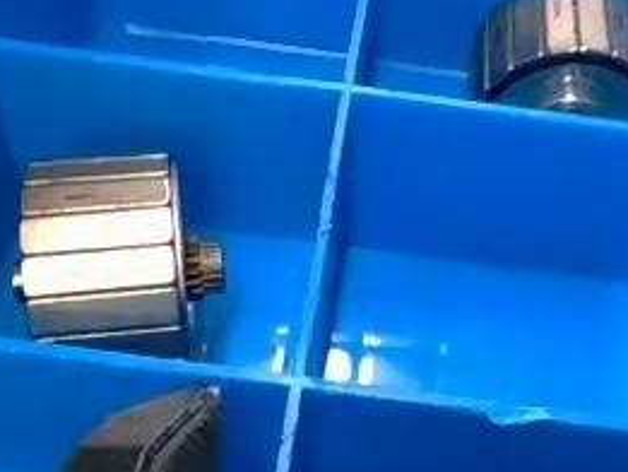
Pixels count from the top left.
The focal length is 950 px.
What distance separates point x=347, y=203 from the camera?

14.7 centimetres, roughly.

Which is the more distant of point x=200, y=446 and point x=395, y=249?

Point x=395, y=249 is deeper.

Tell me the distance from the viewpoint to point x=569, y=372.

Depth: 14.6 centimetres.

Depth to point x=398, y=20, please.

Estimated at 17.6 centimetres.

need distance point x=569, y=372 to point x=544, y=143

They're about 3.6 centimetres apart.

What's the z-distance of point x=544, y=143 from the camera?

The camera is 13.6 centimetres from point x=544, y=143.

